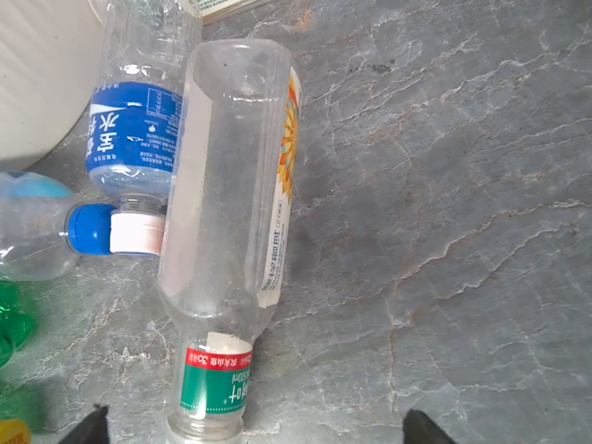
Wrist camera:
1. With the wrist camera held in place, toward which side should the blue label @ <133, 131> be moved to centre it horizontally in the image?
Right
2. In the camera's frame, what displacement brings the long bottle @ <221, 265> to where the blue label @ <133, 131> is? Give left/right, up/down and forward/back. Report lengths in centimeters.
5.1 centimeters left; 6.6 centimeters up; 2.5 centimeters forward
